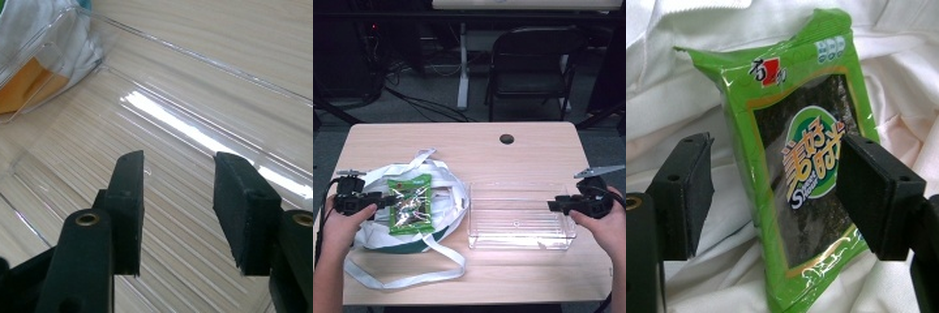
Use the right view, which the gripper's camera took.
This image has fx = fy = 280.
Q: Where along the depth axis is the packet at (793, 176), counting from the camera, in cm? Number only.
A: 15.0
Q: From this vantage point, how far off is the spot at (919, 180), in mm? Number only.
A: 82
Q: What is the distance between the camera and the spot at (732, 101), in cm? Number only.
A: 11.9
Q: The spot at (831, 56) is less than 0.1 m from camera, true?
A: No
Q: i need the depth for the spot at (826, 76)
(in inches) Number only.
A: 6.3
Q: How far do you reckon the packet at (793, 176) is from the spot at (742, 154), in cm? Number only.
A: 3.5
